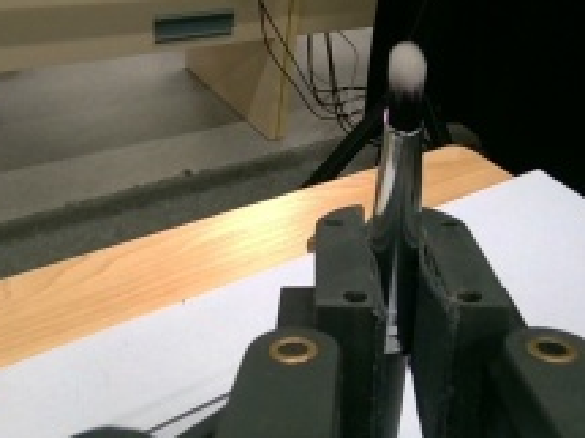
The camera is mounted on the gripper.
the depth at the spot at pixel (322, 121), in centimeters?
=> 197
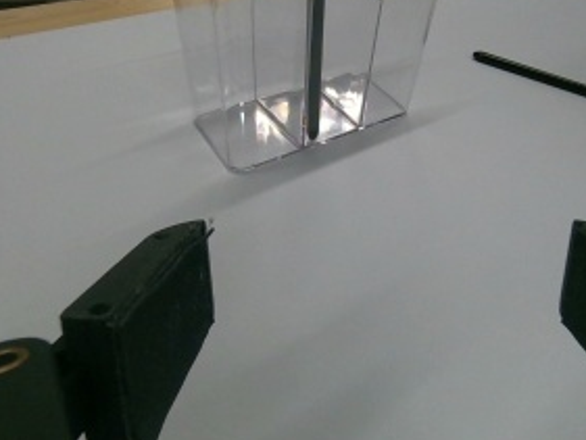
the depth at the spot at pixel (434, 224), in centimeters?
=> 23
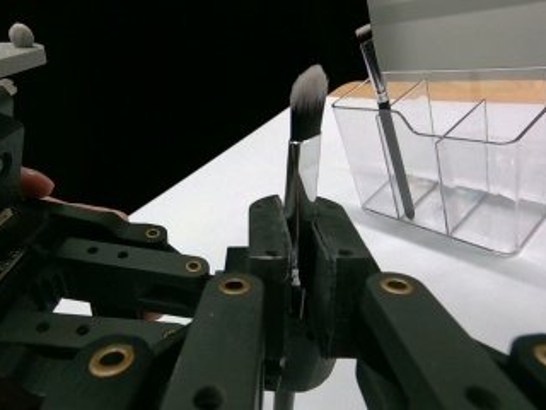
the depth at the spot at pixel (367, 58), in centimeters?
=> 23
